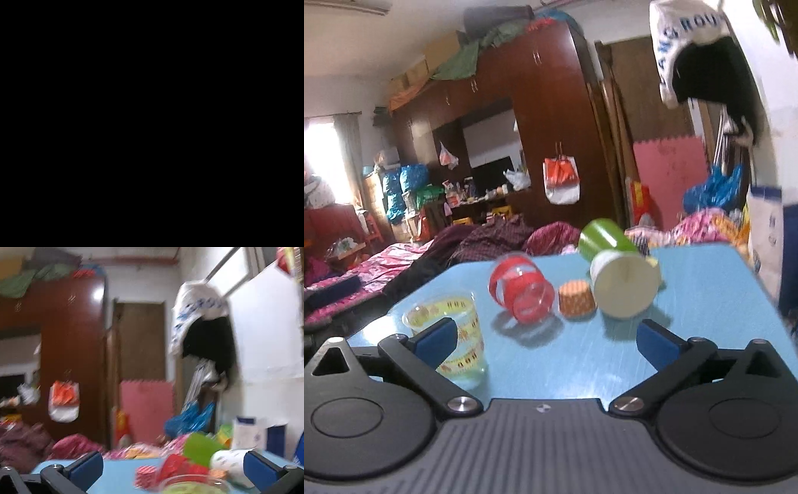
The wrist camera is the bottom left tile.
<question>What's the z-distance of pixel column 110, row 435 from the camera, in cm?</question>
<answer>Maybe 258.2 cm.</answer>
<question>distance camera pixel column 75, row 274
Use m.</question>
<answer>Roughly 2.536 m from the viewpoint.</answer>
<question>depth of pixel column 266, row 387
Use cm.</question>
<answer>I'd estimate 109.6 cm.</answer>
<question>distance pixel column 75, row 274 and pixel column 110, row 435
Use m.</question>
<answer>2.099 m</answer>
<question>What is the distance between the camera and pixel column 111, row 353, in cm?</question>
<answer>Its depth is about 284.7 cm.</answer>
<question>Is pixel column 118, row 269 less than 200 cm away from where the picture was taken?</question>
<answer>Nope</answer>
